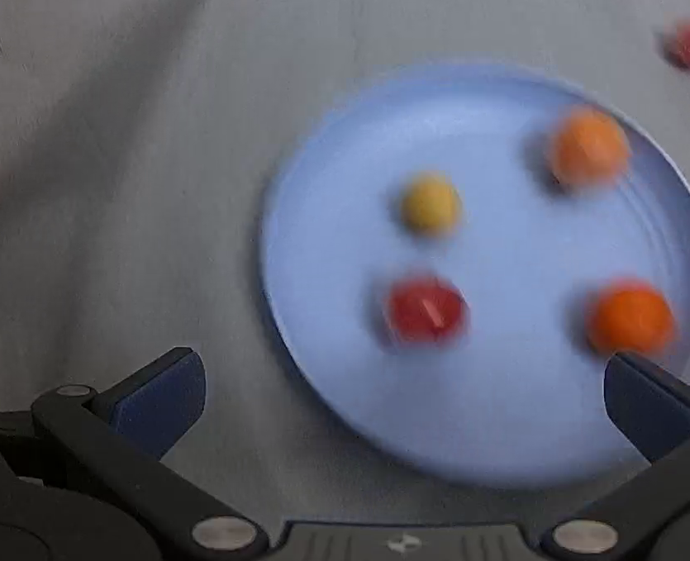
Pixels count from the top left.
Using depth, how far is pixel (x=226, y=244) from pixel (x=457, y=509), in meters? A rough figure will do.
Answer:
0.15 meters.
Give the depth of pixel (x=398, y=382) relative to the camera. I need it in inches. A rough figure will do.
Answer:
10 inches.
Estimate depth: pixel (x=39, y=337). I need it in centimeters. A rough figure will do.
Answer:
20 centimeters.
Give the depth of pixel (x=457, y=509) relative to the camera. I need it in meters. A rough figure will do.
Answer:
0.22 meters.
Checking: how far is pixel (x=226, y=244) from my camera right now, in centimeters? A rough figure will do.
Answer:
27 centimeters.
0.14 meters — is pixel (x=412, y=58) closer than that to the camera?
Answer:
No.
